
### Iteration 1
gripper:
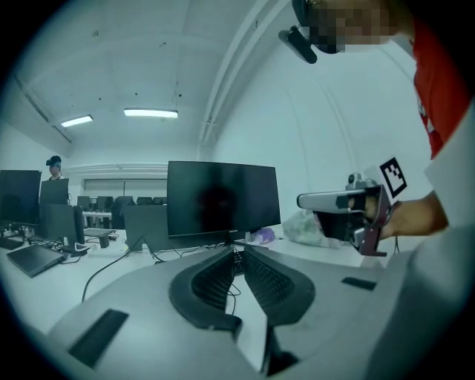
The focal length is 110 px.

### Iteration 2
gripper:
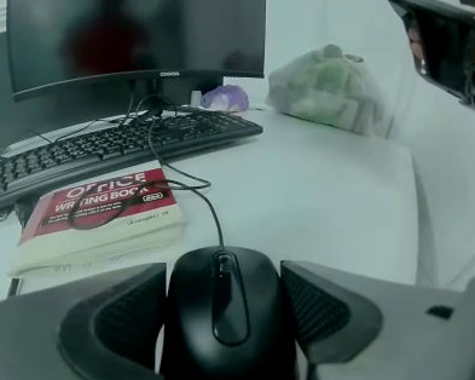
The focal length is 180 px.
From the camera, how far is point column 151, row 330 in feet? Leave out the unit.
0.3
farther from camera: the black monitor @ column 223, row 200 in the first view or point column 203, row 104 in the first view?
point column 203, row 104 in the first view
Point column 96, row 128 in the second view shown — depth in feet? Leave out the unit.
1.1
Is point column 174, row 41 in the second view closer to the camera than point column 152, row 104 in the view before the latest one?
Yes
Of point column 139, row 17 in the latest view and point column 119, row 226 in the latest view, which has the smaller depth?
point column 119, row 226 in the latest view
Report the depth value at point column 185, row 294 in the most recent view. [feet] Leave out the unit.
0.3
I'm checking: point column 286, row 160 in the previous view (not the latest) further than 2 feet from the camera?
Yes
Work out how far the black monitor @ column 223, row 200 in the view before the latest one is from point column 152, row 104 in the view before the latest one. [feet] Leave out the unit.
11.1
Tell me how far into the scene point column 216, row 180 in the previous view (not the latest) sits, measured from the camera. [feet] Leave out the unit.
1.8
